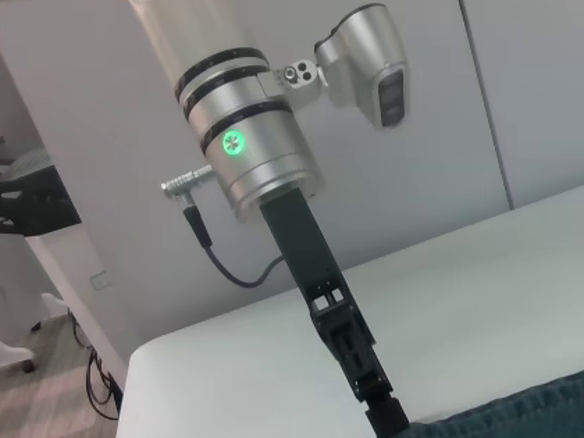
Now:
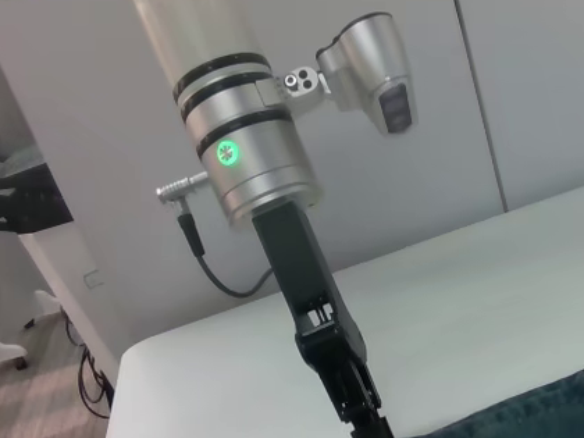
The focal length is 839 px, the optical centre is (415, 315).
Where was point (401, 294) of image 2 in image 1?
[408, 291]
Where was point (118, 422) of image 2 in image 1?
[130, 420]
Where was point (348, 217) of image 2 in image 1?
[355, 216]
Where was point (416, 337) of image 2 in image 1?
[424, 333]
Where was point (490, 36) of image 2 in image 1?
[495, 35]
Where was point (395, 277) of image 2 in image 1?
[402, 275]
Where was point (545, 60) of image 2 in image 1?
[550, 58]
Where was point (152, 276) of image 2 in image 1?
[161, 275]
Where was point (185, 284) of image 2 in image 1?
[194, 284]
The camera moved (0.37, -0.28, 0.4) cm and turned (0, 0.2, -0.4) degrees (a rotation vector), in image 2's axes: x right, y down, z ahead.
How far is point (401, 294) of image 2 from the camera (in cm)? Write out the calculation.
In image 1: (408, 291)
Lens distortion: small
Without the rotation = (408, 291) rotated by (0, -0.2, 0.4) degrees = (405, 291)
Disparity in x = 405 − 401 = 4 px, too small to triangulate
Estimated depth ≈ 74.3 cm
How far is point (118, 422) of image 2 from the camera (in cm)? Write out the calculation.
In image 1: (130, 420)
Lens distortion: small
Without the rotation = (130, 420) rotated by (0, -0.2, 0.4) degrees = (126, 418)
Disparity in x = 126 − 118 = 8 px, too small to triangulate
Estimated depth ≈ 66.6 cm
